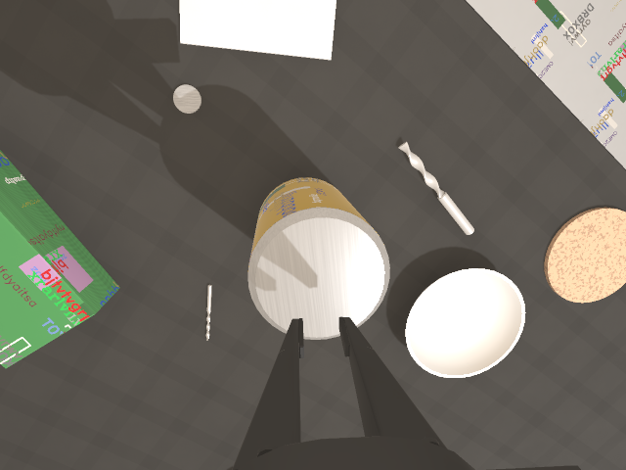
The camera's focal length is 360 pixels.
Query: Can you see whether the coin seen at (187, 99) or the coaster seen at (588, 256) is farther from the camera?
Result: The coaster
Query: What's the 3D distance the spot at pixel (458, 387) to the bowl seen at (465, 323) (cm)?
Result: 7.3 cm
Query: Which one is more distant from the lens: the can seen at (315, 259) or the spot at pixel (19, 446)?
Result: The spot at pixel (19, 446)
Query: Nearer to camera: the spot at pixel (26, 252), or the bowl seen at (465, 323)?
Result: The spot at pixel (26, 252)
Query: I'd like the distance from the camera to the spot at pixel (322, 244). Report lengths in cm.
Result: 17.9 cm
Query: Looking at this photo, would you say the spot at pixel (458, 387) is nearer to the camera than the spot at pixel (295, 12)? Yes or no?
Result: No
